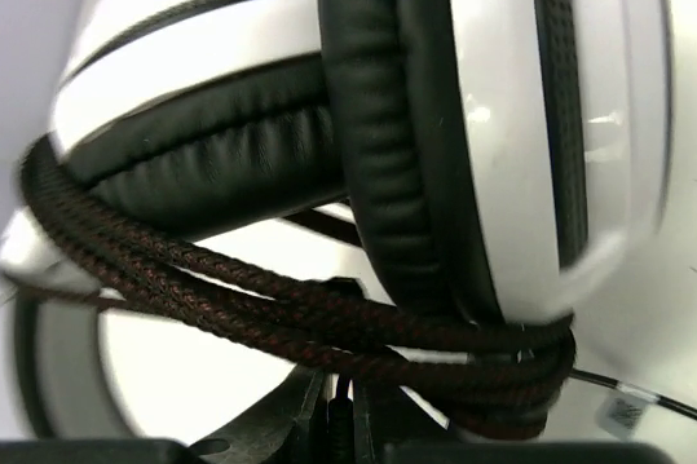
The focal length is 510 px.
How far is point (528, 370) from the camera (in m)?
0.10
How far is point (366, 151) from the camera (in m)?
0.08
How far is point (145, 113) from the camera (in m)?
0.09
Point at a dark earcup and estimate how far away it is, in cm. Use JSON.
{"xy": [384, 21], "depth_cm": 7.3}
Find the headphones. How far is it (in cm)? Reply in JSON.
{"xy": [485, 111], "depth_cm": 7.3}
